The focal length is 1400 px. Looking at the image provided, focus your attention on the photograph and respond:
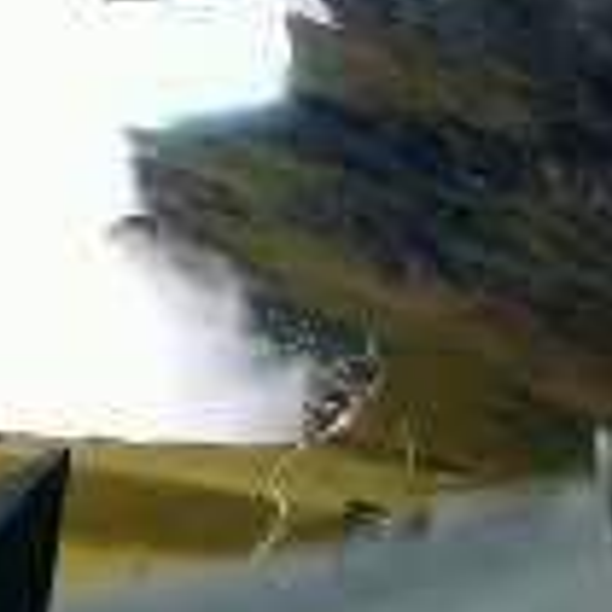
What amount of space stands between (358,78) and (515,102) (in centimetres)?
8.3

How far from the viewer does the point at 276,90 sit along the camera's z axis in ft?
1.939

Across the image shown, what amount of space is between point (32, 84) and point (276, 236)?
0.382 feet

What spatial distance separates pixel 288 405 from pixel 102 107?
0.460ft

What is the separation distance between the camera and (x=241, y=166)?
576 millimetres

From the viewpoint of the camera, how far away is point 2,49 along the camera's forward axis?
535mm

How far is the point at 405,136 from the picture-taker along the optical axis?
0.618 meters

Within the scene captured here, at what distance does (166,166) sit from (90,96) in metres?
0.041

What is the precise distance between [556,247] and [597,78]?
9.1 centimetres

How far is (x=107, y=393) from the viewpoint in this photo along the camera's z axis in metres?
0.533

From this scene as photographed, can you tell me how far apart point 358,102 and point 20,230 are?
0.165 meters

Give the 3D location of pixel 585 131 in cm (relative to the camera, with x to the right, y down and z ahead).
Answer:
(13.3, -8.3, 66.7)

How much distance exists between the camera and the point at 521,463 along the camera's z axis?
615 mm

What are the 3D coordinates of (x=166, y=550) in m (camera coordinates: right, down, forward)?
(-0.053, 0.093, 0.530)

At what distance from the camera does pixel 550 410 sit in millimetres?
628

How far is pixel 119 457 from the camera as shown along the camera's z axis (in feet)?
1.729

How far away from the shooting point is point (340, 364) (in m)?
0.582

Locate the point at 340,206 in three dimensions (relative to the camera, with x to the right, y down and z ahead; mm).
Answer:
(15, -42, 595)
